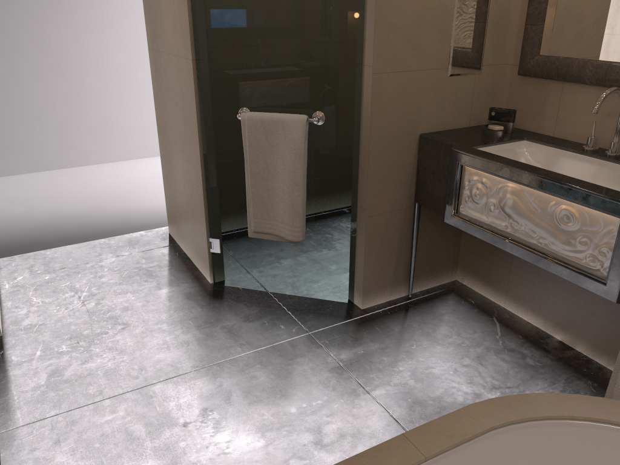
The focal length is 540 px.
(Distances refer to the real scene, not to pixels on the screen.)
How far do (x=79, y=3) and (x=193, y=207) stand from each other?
109 inches

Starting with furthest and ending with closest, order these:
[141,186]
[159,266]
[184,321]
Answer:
[141,186] > [159,266] > [184,321]

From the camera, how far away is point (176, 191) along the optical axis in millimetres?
3173

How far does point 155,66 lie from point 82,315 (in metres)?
1.43

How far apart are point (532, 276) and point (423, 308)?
53cm

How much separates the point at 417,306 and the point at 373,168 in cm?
77

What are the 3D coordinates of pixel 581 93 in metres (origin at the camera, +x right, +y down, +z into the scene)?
(1.14, -0.59, 2.26)

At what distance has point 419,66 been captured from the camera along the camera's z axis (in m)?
2.33

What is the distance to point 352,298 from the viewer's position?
16.3 ft

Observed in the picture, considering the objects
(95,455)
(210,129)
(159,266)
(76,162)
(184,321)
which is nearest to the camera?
(95,455)

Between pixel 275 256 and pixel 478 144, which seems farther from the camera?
pixel 275 256

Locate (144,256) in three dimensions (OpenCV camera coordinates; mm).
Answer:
(-997, 144, 3232)

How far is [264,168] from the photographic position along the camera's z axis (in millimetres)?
2482

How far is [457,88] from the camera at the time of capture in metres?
2.48

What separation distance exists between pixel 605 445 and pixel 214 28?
526 centimetres

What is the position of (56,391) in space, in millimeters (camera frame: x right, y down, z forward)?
(-998, 626, 2114)

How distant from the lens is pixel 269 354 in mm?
2336

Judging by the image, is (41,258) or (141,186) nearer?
(41,258)

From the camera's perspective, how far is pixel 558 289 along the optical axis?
239cm

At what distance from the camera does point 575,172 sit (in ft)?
7.19

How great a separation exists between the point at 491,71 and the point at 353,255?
2575mm

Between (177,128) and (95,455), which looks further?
(177,128)

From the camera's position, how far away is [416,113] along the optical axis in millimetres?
2417
